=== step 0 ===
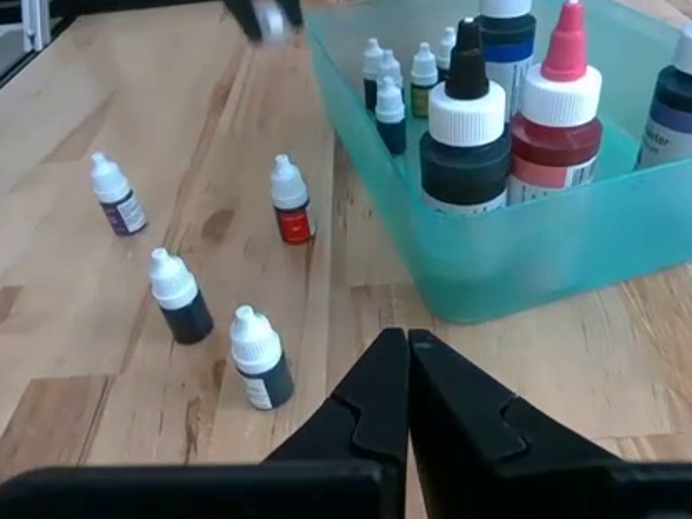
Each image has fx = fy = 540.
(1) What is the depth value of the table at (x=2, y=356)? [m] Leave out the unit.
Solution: 0.257
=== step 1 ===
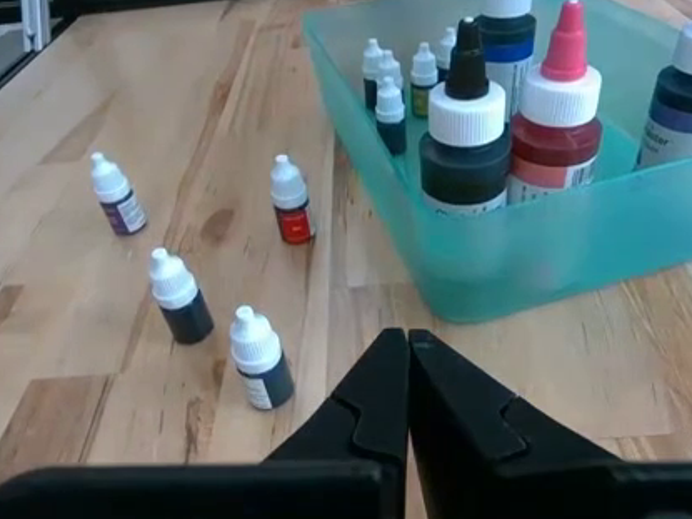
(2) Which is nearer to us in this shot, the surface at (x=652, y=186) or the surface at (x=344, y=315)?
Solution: surface at (x=652, y=186)
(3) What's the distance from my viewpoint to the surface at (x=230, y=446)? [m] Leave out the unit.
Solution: 0.208
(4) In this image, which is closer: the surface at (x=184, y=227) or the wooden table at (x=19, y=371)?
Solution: wooden table at (x=19, y=371)
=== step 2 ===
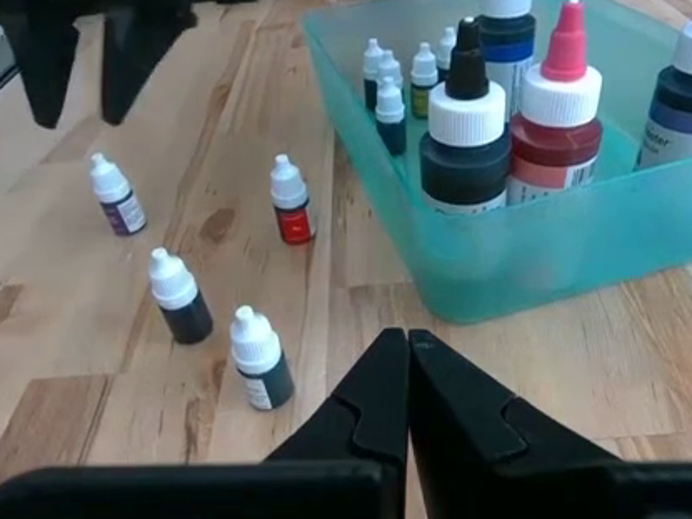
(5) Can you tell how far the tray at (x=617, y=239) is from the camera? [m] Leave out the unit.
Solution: 0.220
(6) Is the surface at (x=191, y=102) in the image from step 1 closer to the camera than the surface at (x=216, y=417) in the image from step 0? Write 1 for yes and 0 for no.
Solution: 0
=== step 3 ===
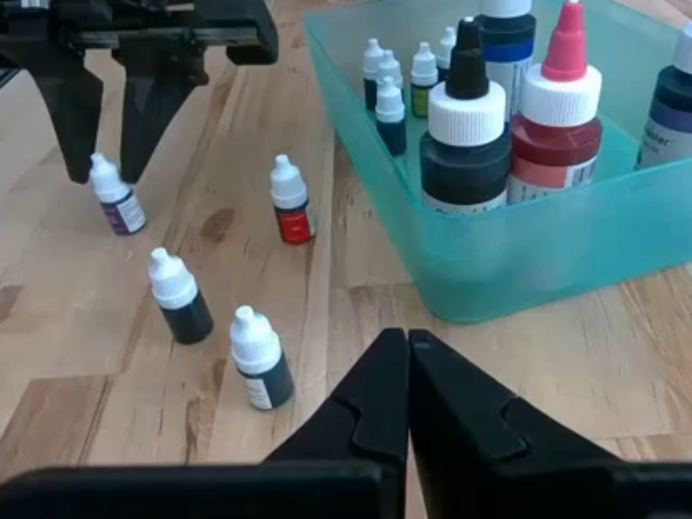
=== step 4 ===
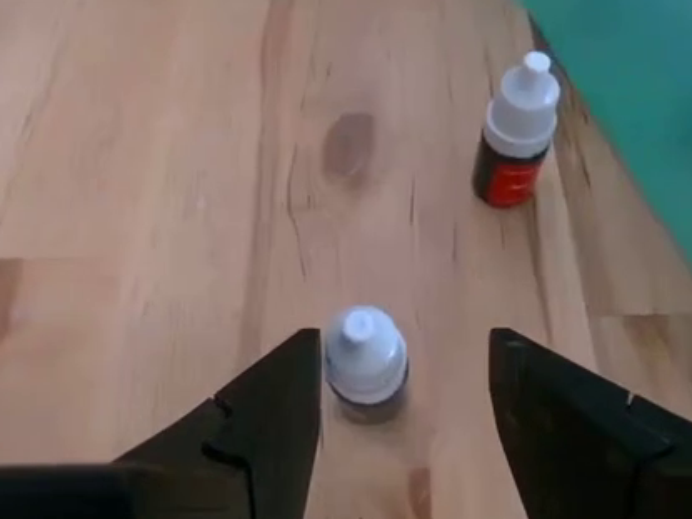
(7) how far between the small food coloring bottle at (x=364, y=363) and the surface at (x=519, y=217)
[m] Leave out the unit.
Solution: 0.079
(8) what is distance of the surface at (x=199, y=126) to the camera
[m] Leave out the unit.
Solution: 0.188
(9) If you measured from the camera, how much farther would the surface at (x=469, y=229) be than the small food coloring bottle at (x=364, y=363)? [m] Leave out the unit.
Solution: 0.053
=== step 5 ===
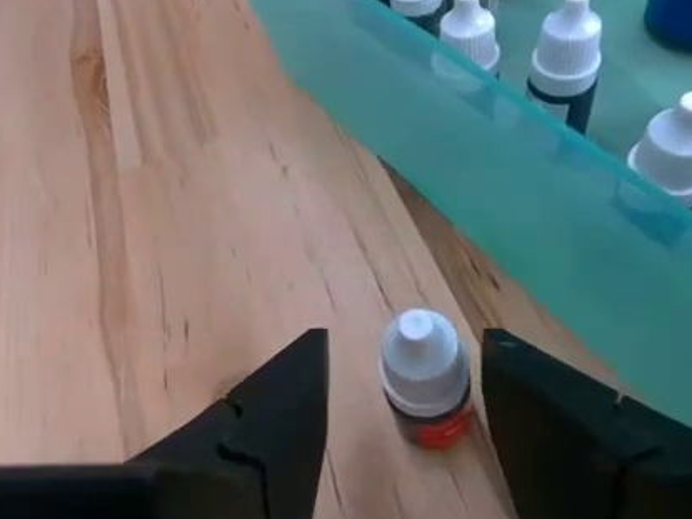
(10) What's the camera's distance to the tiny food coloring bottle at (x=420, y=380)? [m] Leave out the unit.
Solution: 0.098
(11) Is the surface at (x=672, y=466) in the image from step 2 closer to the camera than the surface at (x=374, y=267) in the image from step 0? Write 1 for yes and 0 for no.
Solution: 1
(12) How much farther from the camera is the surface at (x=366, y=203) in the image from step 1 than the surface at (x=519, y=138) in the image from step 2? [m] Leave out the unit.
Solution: 0.110
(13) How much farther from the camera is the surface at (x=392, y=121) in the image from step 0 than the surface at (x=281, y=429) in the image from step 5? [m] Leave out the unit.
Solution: 0.270
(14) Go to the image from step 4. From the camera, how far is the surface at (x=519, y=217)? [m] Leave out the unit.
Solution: 0.160
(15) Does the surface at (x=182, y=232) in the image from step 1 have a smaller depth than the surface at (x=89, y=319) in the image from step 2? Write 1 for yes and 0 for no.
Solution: 0
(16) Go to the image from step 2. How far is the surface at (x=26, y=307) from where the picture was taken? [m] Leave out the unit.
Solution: 0.281
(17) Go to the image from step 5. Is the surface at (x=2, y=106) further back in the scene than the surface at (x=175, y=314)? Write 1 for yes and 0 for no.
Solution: 1
